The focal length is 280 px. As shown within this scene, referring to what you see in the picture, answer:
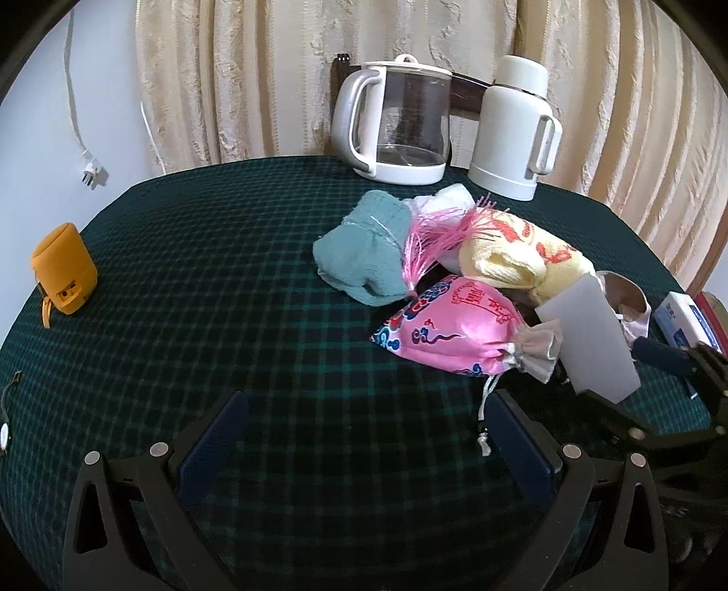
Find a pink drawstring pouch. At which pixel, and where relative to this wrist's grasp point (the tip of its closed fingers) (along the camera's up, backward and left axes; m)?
(455,328), offset (0.025, -0.012, -0.048)

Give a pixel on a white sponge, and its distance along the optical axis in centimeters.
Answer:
[592, 337], 11.7 centimeters

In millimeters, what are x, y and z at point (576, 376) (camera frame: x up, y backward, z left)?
(-39, -125, -122)

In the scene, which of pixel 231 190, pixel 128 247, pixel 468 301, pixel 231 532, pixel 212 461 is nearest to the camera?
pixel 212 461

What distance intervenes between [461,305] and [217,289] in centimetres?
18.5

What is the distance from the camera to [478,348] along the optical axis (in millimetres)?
136

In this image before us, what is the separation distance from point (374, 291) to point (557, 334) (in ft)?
0.395

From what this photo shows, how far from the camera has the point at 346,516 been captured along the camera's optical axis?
0.107 meters

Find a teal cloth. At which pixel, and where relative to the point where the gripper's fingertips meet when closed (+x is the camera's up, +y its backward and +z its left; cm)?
(364, 255), offset (7.1, -5.8, 0.0)

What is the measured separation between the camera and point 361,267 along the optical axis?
18.6 centimetres

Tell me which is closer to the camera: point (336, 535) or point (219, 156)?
point (336, 535)

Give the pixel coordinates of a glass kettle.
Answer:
[396,123]

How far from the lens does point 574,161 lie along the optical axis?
522 millimetres

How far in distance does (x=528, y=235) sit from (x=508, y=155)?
261 millimetres

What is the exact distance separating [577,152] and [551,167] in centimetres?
40.5

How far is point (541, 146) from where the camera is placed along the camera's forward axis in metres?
0.302

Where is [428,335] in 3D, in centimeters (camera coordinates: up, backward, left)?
(-1.5, -15.1, -3.5)

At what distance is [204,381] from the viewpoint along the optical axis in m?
0.152

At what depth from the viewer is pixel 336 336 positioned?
0.183 meters

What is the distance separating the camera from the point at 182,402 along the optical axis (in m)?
0.140

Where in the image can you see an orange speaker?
[64, 268]

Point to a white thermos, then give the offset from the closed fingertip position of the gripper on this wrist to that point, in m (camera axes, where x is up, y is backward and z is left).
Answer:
(514, 132), offset (0.296, -0.182, -0.222)

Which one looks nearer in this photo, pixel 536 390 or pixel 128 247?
pixel 536 390
